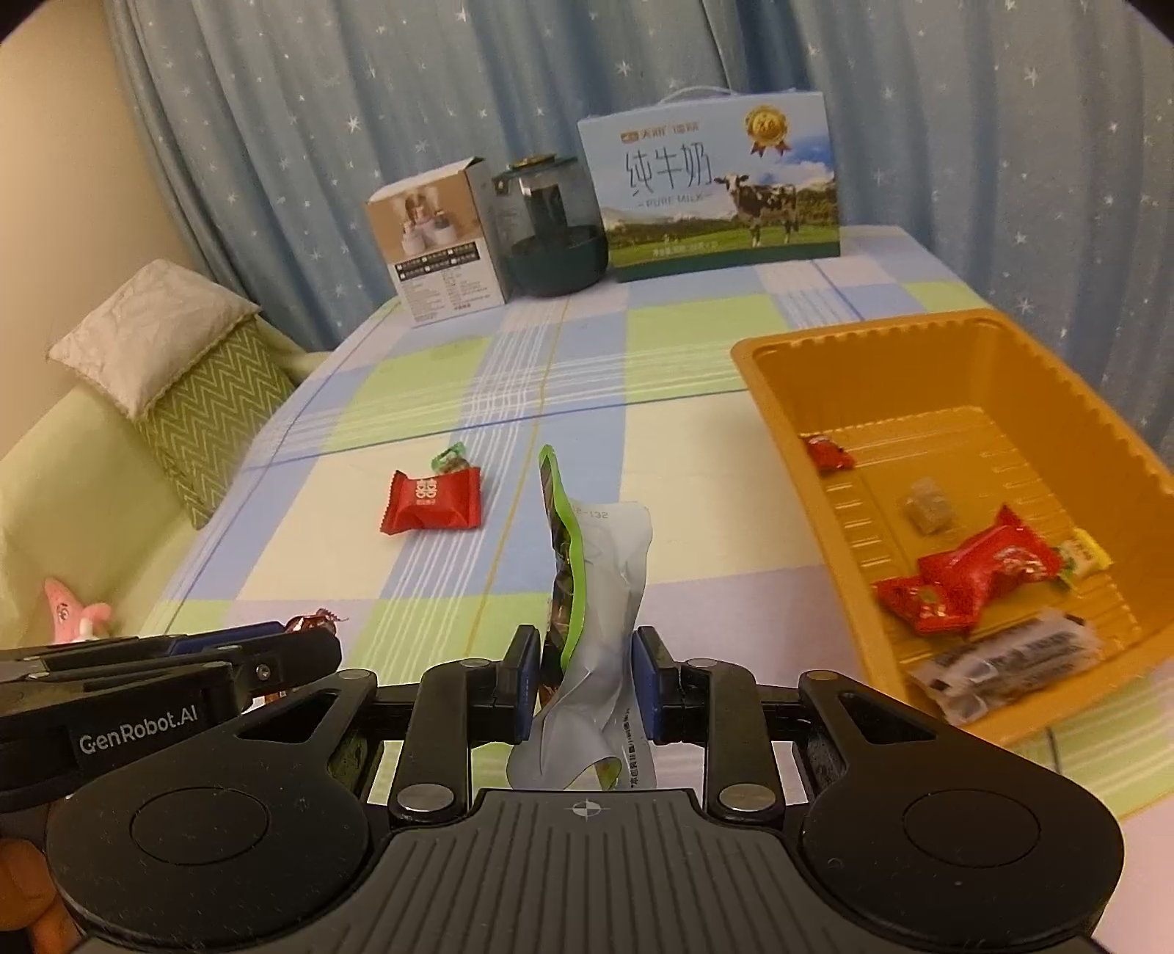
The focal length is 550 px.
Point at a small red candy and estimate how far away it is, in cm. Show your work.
Pixel: (446, 501)
Endpoints: (428, 477), (431, 528)
Size in the image = sqrt((431 - 428)^2 + (528 - 477)^2) = 51 px
Actual size: about 3.4 cm
Distance from the camera = focal length * actual size / size in the image = 550 * 3.4 / 51 = 36.7 cm
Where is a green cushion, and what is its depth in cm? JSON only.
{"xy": [210, 415], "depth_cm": 103.3}
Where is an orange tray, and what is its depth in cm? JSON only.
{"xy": [955, 398], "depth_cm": 32.2}
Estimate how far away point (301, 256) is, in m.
1.14
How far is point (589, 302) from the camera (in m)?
0.59
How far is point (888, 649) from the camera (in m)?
0.16
